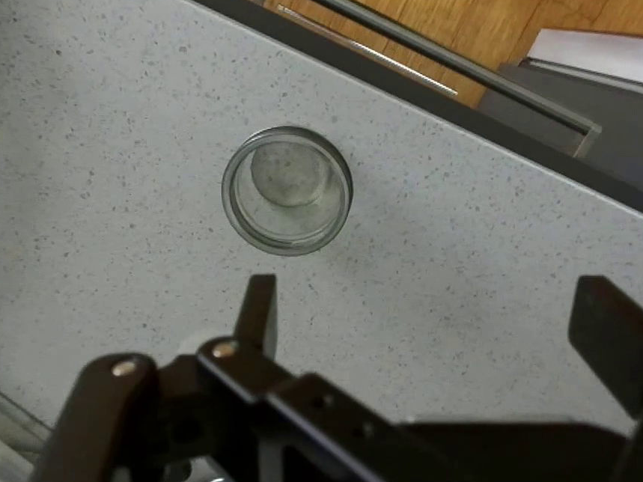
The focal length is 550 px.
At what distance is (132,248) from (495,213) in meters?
0.297

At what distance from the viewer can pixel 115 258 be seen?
1.483 ft

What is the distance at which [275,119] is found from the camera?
41.2 cm

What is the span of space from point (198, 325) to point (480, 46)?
1044mm

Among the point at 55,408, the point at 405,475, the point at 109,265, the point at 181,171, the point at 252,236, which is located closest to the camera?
the point at 405,475

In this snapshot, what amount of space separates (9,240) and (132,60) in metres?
0.182

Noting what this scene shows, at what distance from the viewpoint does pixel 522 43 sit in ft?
4.096

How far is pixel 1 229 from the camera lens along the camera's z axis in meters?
0.441

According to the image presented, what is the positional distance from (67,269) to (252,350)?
393mm

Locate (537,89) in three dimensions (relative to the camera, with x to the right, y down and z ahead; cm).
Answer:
(41.1, -28.9, 104.5)

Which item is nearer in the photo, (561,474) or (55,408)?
(561,474)

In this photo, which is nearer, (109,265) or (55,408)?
(109,265)

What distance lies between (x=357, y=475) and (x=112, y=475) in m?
0.037

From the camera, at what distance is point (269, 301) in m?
0.139

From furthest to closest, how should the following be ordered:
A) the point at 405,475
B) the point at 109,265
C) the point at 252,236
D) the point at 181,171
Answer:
the point at 109,265 → the point at 181,171 → the point at 252,236 → the point at 405,475

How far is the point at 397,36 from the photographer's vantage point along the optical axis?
1.528ft

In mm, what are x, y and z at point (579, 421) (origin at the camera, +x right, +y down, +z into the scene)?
(247, 173, 530)

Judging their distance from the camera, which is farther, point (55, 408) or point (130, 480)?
point (55, 408)

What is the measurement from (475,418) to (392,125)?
295mm

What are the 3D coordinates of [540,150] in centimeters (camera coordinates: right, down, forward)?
(17.9, -7.4, 45.1)

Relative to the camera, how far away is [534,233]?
454 millimetres

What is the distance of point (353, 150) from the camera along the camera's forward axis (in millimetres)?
423

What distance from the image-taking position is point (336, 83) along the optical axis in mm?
404
